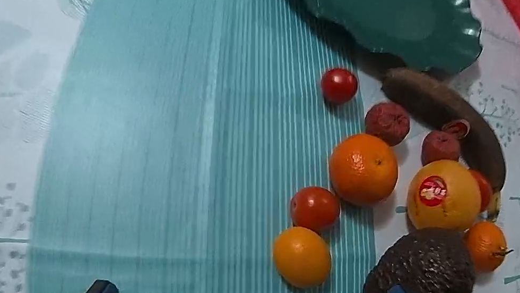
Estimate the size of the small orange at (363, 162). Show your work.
True size ~ 4.5 cm
Endpoints: (363, 133), (363, 206)
Size in the image = 206 - 133 = 73 px
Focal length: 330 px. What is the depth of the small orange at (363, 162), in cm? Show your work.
Distance from the camera = focal length * true size / size in the image = 330 * 4.5 / 73 = 20.3 cm
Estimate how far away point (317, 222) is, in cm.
18.7
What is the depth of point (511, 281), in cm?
22.1
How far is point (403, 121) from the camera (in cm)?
20.9
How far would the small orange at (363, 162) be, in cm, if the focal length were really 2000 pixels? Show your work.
Distance from the camera = focal length * true size / size in the image = 2000 * 4.5 / 73 = 123.3 cm
